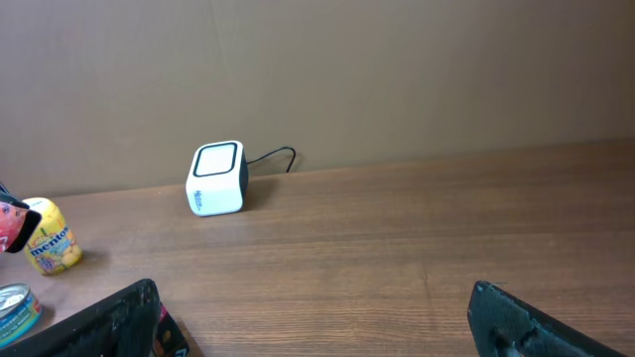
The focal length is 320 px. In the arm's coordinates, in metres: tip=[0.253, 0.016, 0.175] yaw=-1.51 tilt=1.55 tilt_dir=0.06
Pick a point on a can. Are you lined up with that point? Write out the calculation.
Can: pixel (21, 307)
Where the gripper would land if lowered straight down: below the picture
Offset right in the picture ≈ -0.351 m
Offset up in the picture ≈ 0.186 m
Picture right, in the arm's axes = (cos(yaw), sin(yaw)) = (cos(-1.51), sin(-1.51)) = (0.061, -0.998)
Picture up, in the arm's axes = (-sin(yaw), cos(yaw)) = (0.998, 0.061)
Move = offset right × picture right + offset up × picture up = -0.351 × (0.061, -0.998) + 0.186 × (0.998, 0.061) = (0.164, 0.362) m
New position = tip + move = (0.253, 0.016) + (0.164, 0.362) = (0.417, 0.378) m
Distance to move = √(0.164² + 0.362²) = 0.397 m
Lined up (within 0.02 m)? 0.397 ≥ 0.02, so no
